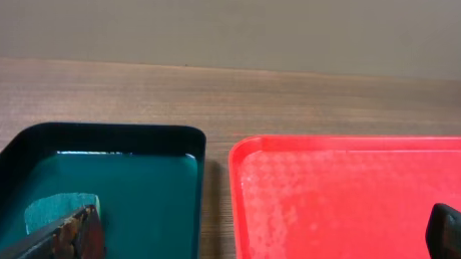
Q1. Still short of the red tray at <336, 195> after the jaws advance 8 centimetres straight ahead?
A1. yes

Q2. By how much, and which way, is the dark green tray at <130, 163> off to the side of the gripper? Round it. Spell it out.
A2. fifteen centimetres left

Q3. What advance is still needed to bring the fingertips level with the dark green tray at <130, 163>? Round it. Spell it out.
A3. twenty-two centimetres

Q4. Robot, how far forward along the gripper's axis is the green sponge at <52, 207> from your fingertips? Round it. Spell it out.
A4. twelve centimetres

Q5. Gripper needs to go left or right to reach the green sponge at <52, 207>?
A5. left

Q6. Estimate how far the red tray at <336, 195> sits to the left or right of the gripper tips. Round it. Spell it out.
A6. eight centimetres right

